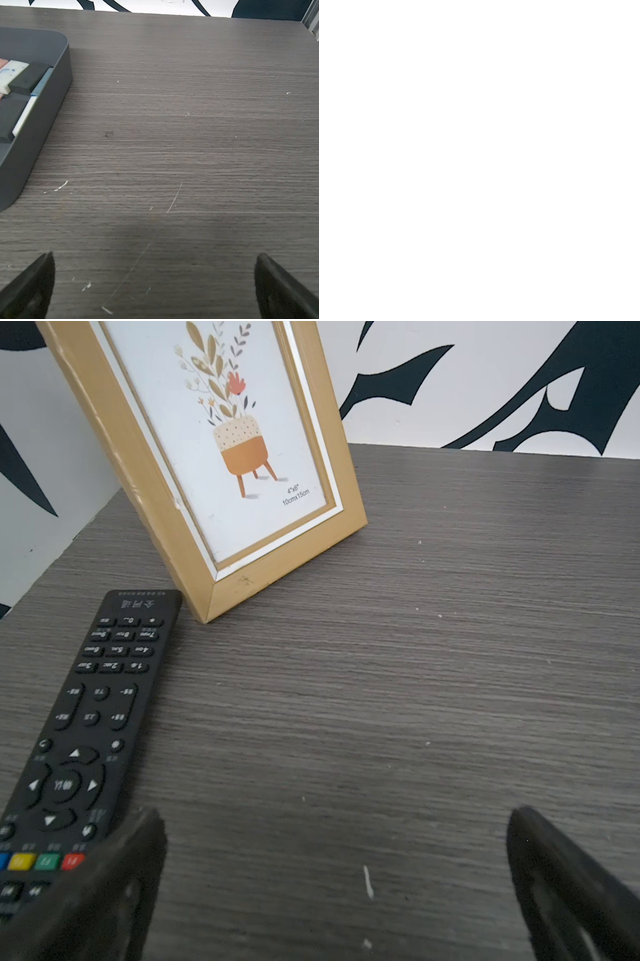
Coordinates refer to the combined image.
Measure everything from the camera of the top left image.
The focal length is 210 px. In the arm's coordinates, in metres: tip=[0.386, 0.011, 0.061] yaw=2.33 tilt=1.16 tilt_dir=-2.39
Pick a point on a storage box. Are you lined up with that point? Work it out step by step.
Storage box: pixel (28, 170)
Where the gripper would land if it went straight down: (158, 282)
Offset right in the picture ~ -0.108 m
Offset up in the picture ~ 0.071 m
Picture right, in the arm's axes = (cos(yaw), sin(yaw)) = (cos(2.33), sin(2.33)) = (-0.688, 0.725)
Picture up, in the arm's axes = (-sin(yaw), cos(yaw)) = (-0.725, -0.688)
Move = offset right * picture right + offset up * picture up = -0.108 * (-0.688, 0.725) + 0.071 * (-0.725, -0.688) = (0.023, -0.127) m
Goal = tip + move = (0.386, 0.011) + (0.023, -0.127) = (0.409, -0.116) m
Distance to move = sqrt(0.023**2 + (-0.127)**2) = 0.129 m
Lined up (within 0.02 m)? 0.129 >= 0.02, so no
